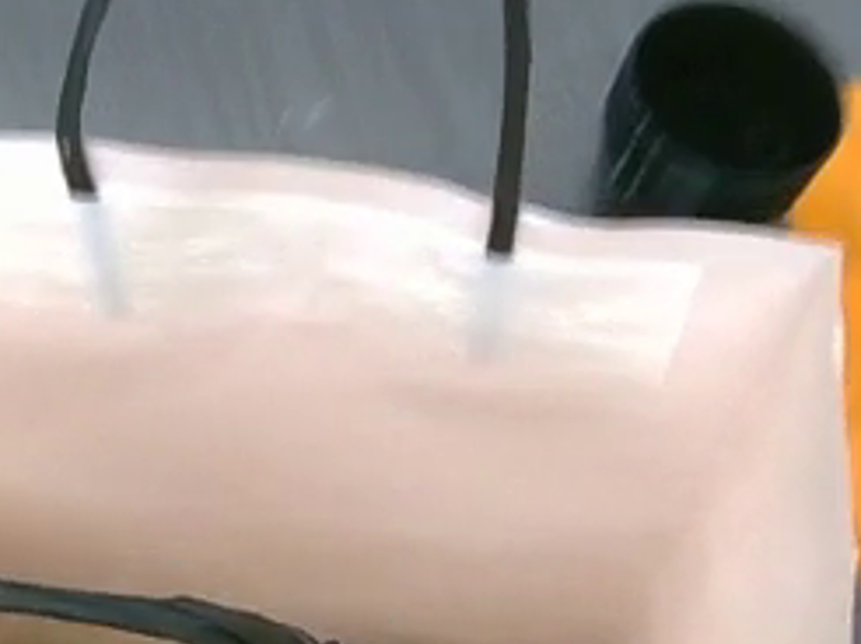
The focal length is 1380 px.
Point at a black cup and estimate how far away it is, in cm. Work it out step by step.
Location: (726, 110)
Opposite edges: (607, 107), (841, 118)
Size in the image = sqrt((841 - 607)^2 + (118 - 107)^2) = 234 px
Physical size: about 9.2 cm
Distance from the camera = focal length * physical size / size in the image = 1380 * 9.2 / 234 = 54.3 cm
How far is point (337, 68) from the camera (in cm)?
66.6
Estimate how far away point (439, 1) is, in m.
0.684
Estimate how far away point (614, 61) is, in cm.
68.3
